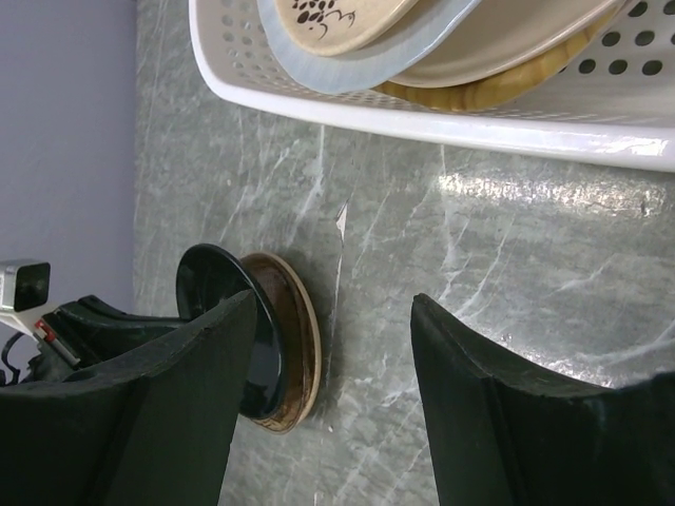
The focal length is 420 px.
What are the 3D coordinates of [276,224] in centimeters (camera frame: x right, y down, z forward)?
(-6.0, -2.3, 36.5)

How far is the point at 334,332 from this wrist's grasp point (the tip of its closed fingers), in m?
0.170

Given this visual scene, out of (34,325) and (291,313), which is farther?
(34,325)

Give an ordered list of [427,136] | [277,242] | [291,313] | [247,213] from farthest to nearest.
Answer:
[247,213] > [277,242] > [291,313] > [427,136]

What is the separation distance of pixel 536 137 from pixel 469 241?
0.118 meters

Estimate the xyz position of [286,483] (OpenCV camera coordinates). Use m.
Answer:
(-0.054, 0.211, 0.373)

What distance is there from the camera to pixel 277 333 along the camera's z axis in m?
0.297

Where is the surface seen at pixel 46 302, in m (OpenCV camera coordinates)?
(-0.285, 0.049, 0.391)

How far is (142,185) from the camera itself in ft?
2.065

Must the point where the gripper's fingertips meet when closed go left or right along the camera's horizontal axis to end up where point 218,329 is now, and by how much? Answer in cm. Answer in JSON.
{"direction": "left", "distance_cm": 2.8}

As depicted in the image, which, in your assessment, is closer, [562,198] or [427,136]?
[427,136]

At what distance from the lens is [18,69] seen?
1.888ft

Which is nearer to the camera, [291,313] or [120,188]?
[291,313]

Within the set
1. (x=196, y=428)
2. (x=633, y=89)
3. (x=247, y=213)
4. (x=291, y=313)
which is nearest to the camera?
(x=196, y=428)

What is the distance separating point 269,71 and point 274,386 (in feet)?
0.741

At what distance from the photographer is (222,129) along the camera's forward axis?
1.415 ft

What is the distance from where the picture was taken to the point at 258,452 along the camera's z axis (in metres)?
0.407

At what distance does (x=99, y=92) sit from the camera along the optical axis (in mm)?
642

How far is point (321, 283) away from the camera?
322 mm

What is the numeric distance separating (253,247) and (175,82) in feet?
0.896

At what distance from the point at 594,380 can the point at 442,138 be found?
0.133 metres

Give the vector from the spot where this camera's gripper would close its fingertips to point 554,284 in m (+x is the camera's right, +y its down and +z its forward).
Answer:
(0.104, -0.003, 0.045)

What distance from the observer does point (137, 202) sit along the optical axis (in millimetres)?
652

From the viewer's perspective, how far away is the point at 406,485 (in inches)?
10.52

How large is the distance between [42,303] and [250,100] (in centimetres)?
31.5

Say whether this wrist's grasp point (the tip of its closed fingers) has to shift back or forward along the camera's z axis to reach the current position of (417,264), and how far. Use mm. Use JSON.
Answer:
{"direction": "forward", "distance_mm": 104}

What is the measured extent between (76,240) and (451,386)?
0.729m
